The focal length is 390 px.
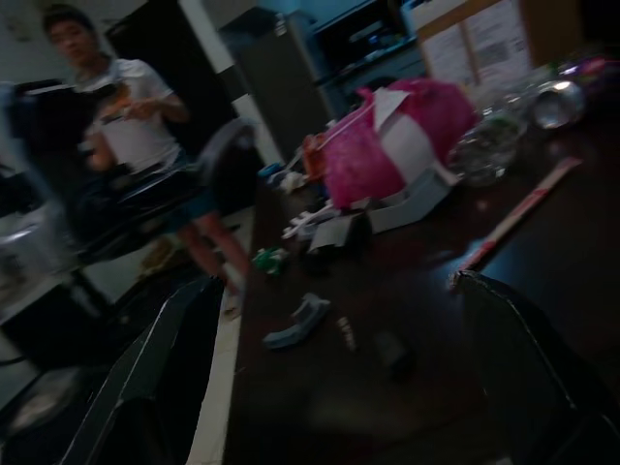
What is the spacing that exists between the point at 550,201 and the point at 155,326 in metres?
0.383

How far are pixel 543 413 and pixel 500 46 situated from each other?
2.222ft

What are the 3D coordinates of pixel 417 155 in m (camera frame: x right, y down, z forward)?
(0.130, -0.088, 0.469)

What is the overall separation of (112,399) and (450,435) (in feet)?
0.589

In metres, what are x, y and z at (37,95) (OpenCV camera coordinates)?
(-0.189, -0.093, 0.270)

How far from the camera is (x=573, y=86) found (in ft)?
1.475

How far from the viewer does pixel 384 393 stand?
0.229 m

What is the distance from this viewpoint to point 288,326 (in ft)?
1.194

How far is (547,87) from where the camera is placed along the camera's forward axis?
47.1 cm

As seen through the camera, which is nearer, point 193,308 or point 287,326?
point 193,308

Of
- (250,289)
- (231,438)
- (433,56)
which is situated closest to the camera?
(231,438)

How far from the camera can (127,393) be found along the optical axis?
2.59 inches

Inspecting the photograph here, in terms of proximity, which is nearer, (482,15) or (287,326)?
(287,326)

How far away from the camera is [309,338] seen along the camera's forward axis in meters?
0.332

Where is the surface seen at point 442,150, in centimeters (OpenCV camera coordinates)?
(16.3, -9.5, 47.6)

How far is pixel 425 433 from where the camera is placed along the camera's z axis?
0.196 m

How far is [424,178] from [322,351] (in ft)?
0.816

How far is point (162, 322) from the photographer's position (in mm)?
80

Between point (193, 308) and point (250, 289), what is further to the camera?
point (250, 289)

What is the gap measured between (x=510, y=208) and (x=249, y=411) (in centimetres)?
30.0

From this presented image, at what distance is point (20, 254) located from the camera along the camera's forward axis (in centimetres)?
28.8

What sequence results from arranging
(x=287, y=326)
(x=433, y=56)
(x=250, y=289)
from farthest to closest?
(x=433, y=56)
(x=250, y=289)
(x=287, y=326)

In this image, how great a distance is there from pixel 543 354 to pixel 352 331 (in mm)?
249
